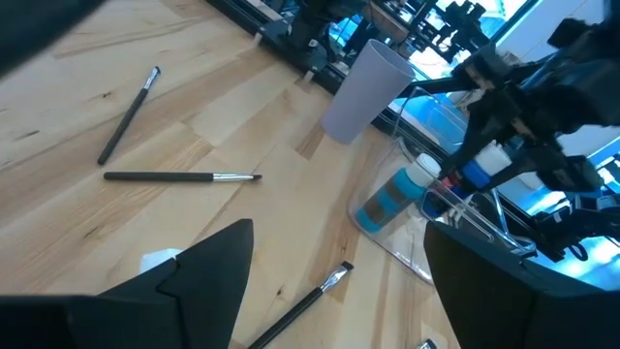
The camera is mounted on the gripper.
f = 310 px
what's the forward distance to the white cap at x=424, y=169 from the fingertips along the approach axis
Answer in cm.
18.8
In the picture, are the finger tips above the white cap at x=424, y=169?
no
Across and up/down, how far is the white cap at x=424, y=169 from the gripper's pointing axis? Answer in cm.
right: 9.7, down: 3.9
